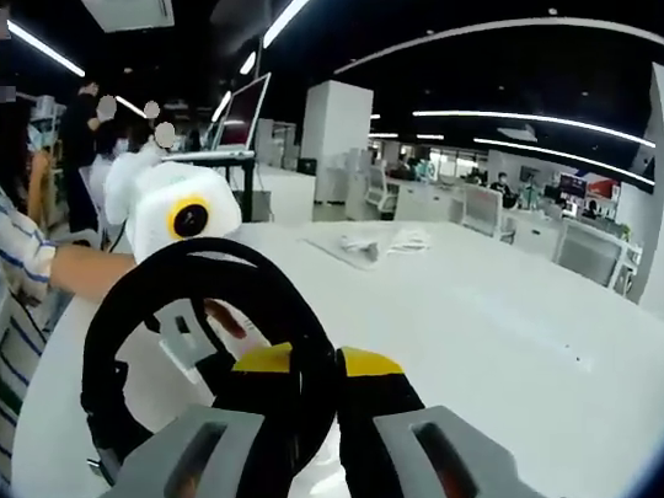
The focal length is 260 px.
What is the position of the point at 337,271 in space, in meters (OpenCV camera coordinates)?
(0.010, 0.038, 0.447)

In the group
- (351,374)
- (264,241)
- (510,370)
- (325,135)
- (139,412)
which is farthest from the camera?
(325,135)

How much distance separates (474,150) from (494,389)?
18.584 ft

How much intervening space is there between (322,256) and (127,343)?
37.7 cm

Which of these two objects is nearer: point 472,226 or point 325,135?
point 472,226

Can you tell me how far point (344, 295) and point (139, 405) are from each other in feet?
0.967

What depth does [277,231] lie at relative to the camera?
0.623 metres

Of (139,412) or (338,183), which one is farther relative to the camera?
(338,183)

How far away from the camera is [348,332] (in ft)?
0.948

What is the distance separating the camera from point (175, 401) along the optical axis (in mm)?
156

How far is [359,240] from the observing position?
53.1cm

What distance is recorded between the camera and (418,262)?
53.3 centimetres

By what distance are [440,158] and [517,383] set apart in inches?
218.77

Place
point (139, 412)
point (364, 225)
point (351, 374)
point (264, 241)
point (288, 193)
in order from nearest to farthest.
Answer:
1. point (351, 374)
2. point (139, 412)
3. point (264, 241)
4. point (364, 225)
5. point (288, 193)

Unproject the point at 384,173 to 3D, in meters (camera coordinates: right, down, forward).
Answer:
(0.711, -1.006, 3.369)

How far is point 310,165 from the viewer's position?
189.33 inches

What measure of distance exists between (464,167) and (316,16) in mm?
4034

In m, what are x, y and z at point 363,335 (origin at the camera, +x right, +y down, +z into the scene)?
(0.036, 0.099, 0.287)

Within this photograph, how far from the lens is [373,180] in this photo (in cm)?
362.6

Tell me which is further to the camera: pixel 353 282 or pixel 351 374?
pixel 353 282

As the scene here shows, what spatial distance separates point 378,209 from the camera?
3.603m

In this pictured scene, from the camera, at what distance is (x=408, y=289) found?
0.409 metres

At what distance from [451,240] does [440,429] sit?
77.7 cm
